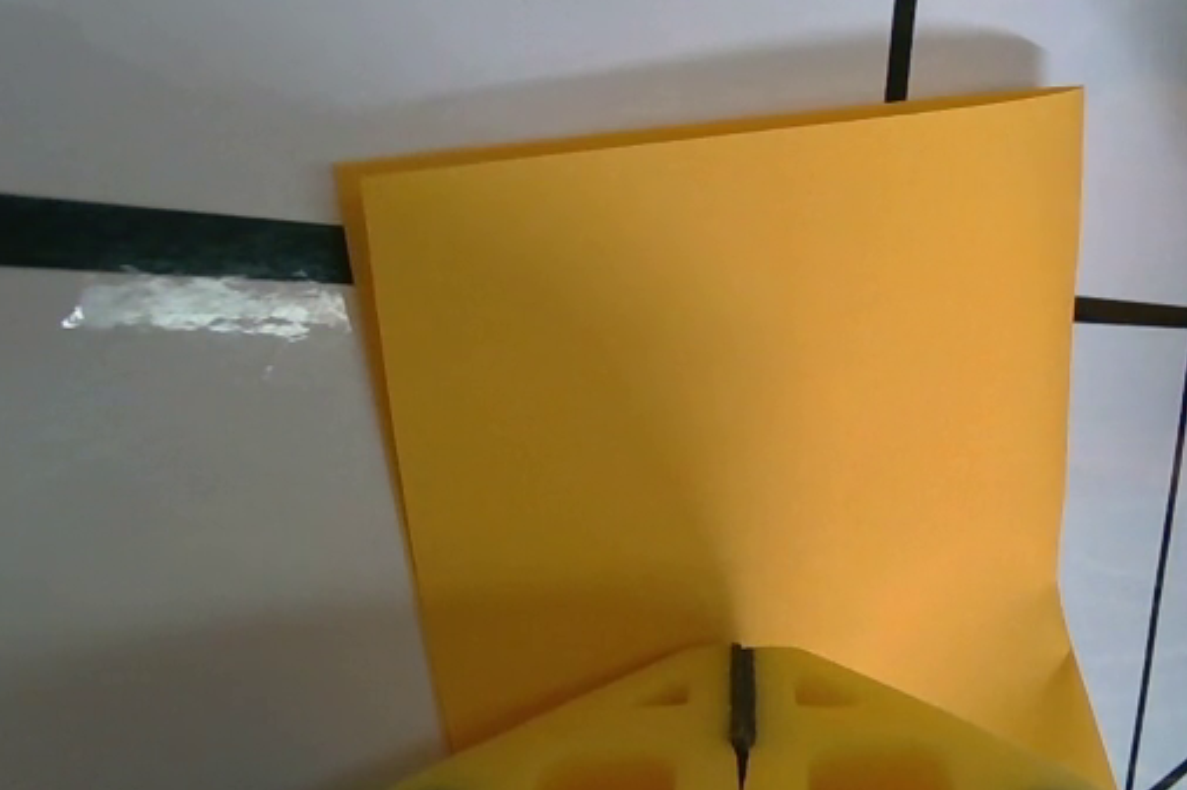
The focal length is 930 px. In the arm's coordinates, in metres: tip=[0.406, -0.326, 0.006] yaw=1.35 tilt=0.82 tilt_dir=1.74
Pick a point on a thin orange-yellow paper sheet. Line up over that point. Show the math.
Thin orange-yellow paper sheet: pixel (728, 378)
Spot straight below the gripper: (718, 679)
Offset right in the picture ≈ 0.001 m
Offset up in the picture ≈ 0.032 m
Picture right, in the arm's axes = (cos(yaw), sin(yaw)) = (cos(1.35), sin(1.35)) = (0.219, 0.976)
Picture up, in the arm's axes = (-sin(yaw), cos(yaw)) = (-0.976, 0.219)
Move = offset right * picture right + offset up * picture up = 0.001 * (0.219, 0.976) + 0.032 * (-0.976, 0.219) = (-0.031, 0.008) m
New position = tip + move = (0.406, -0.326) + (-0.031, 0.008) = (0.375, -0.318) m
Distance to move = sqrt((-0.031)^2 + 0.008^2) = 0.032 m
Lined up to begin with (within 0.02 m)? 0.032 >= 0.02, so no
